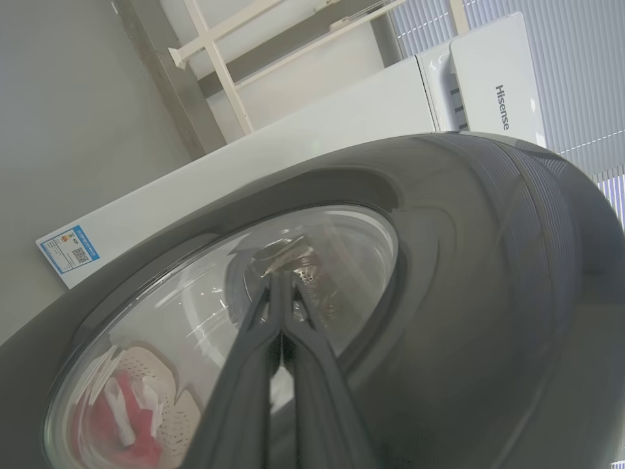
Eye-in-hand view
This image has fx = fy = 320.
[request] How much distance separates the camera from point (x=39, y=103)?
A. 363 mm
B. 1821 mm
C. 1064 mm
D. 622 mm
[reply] D.
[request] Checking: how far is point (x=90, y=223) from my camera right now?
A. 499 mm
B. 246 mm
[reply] A.
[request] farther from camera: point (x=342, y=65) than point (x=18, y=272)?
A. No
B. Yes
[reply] B.
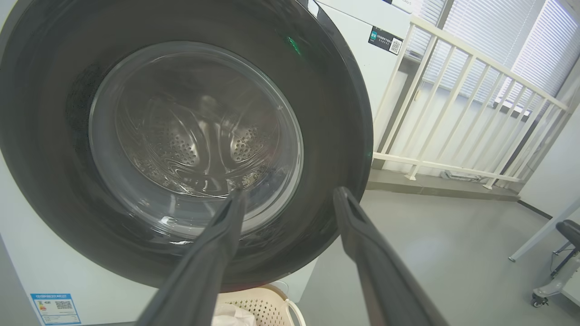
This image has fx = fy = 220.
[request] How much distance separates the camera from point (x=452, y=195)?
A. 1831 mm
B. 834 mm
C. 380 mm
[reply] A.
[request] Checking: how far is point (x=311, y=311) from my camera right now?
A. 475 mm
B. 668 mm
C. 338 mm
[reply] B.
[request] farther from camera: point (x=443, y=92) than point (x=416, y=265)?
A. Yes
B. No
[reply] A.
